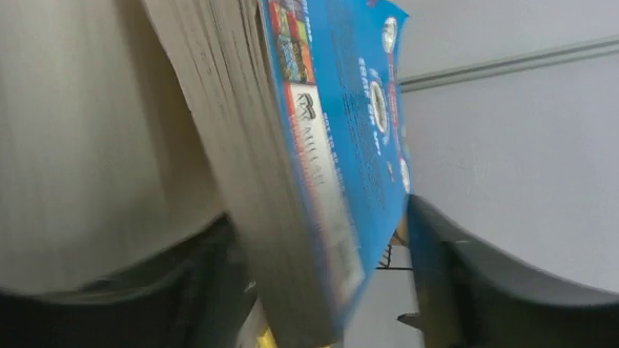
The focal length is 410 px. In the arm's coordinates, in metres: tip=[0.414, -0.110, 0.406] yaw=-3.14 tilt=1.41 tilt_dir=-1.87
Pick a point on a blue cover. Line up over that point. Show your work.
Blue cover: pixel (354, 197)
Spot straight below the gripper: (331, 205)
Error right in the image ≈ -0.003 m
Error up in the image ≈ 0.001 m
Image right, in the arm's axes = (cos(yaw), sin(yaw)) = (cos(-3.14), sin(-3.14)) = (-1.000, -0.002)
Image up, in the arm's axes = (-sin(yaw), cos(yaw)) = (0.002, -1.000)
Move = error right × image right + error up × image up = -0.003 × (-1.000, -0.002) + 0.001 × (0.002, -1.000) = (0.003, -0.001) m
New position = tip + move = (0.414, -0.110) + (0.003, -0.001) = (0.417, -0.111) m
Distance to move = √(0.003² + (-0.001)²) = 0.003 m
Lined up before the move (within 0.02 m)? 0.003 < 0.02, so yes
